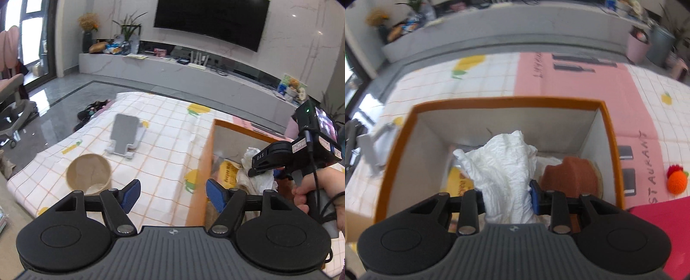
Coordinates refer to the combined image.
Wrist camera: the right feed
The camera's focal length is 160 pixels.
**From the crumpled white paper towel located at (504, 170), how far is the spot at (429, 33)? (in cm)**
179.9cm

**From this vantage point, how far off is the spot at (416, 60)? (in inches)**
50.1in

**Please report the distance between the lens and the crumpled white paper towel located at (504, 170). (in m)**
0.130m

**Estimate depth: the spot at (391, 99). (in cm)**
30.4cm

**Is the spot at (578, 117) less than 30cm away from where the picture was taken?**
yes

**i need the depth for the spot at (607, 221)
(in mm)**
48mm

